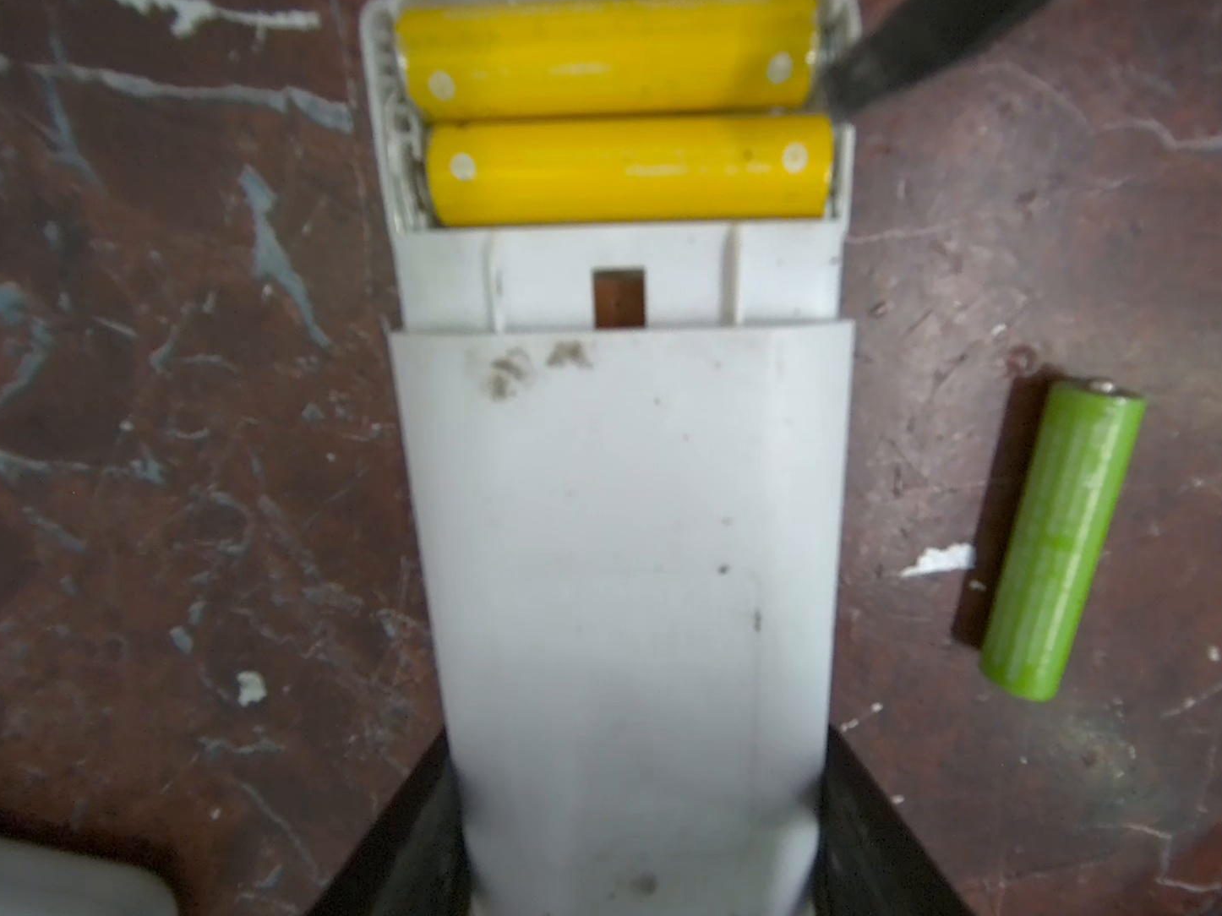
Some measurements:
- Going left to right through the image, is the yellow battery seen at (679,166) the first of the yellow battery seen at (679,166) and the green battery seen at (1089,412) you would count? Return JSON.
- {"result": "yes"}
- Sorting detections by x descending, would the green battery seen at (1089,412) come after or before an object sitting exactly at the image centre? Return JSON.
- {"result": "before"}
